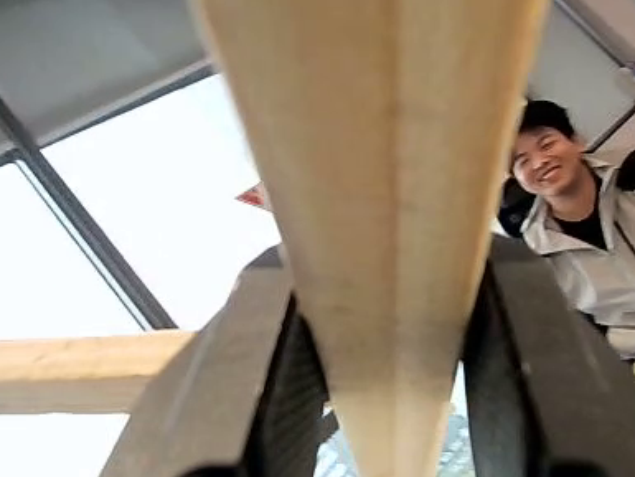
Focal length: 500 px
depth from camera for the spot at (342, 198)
5.7cm
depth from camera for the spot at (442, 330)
7.1cm
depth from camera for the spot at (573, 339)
6.2cm
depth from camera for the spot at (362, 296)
6.7cm
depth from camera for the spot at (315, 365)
8.0cm
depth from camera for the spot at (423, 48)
4.3cm
